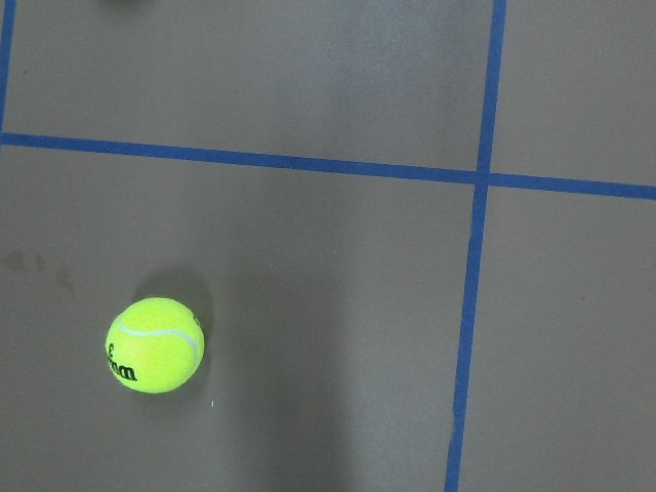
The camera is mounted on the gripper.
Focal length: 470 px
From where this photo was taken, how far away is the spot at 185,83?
384 millimeters.
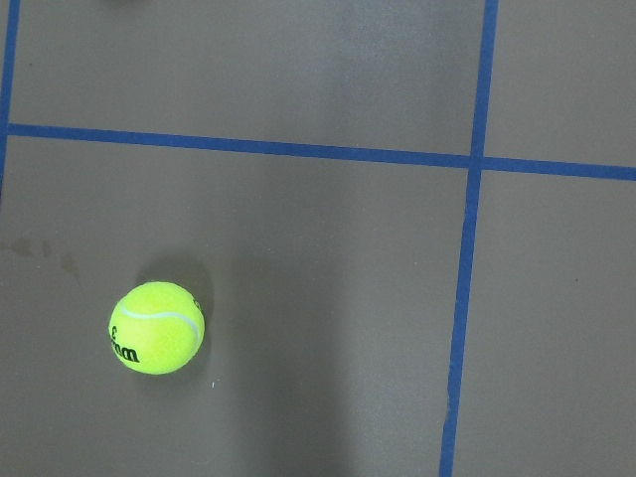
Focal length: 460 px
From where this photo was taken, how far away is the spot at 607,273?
350 millimeters.
